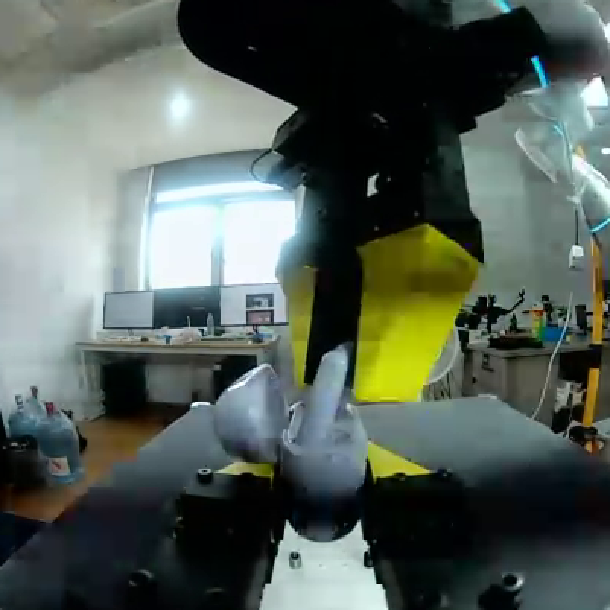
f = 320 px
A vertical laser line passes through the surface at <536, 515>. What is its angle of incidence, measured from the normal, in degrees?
roughly 0 deg
